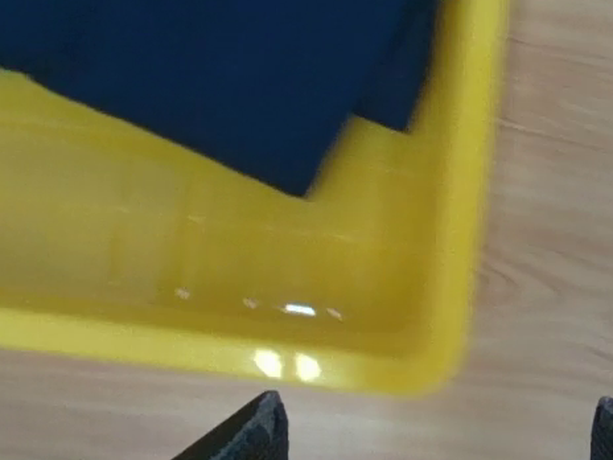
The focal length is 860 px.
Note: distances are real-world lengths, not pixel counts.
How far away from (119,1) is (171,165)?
0.216ft

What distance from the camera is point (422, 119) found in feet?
1.048

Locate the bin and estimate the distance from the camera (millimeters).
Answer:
(41, 308), 286 millimeters

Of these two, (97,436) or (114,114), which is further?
(97,436)

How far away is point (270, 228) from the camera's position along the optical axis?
325 mm

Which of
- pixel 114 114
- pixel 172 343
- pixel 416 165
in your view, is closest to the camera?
pixel 172 343

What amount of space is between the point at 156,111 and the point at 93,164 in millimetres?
52

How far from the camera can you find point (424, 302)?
27.2cm

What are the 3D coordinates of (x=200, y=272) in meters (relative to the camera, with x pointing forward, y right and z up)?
(0.326, -0.038, -0.016)

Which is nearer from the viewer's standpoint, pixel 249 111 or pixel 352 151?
pixel 249 111

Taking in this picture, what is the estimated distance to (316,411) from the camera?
313mm

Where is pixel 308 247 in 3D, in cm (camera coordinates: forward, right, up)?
(32.1, 0.2, -0.7)

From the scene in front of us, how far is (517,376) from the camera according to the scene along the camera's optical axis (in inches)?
11.98

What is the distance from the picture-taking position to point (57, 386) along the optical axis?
0.328 meters

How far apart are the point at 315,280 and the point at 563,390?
100mm

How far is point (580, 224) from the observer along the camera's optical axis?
30.9cm

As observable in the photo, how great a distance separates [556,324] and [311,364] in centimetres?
10.4

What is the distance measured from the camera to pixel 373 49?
295mm
